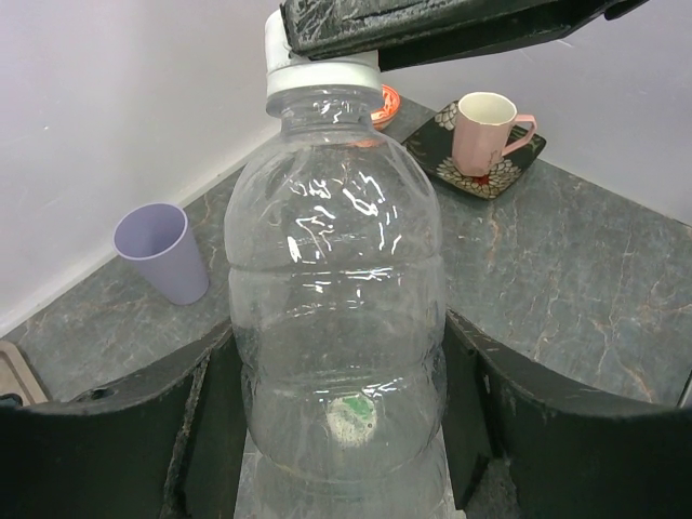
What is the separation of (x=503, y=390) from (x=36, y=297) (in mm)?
693

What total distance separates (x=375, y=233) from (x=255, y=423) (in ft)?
0.187

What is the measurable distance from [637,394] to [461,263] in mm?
260

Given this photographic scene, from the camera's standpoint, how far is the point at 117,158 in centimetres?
59.2

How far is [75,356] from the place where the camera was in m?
0.541

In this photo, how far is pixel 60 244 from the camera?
1.932ft

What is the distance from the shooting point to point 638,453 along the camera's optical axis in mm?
49

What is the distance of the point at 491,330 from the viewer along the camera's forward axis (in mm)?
541

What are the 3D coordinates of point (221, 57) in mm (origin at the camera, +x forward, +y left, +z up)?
(640, 200, 310)

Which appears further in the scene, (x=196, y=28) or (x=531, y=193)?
(x=531, y=193)

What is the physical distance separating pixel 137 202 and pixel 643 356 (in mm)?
735

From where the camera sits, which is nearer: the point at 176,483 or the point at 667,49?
the point at 176,483

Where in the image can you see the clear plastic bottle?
[336,271]

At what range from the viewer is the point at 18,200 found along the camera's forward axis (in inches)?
20.47

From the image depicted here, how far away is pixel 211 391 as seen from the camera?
0.305 feet

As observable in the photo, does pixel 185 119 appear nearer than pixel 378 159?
No

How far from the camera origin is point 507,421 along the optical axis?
81 millimetres

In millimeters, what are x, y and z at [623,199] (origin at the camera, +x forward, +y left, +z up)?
(664, -429, 98)
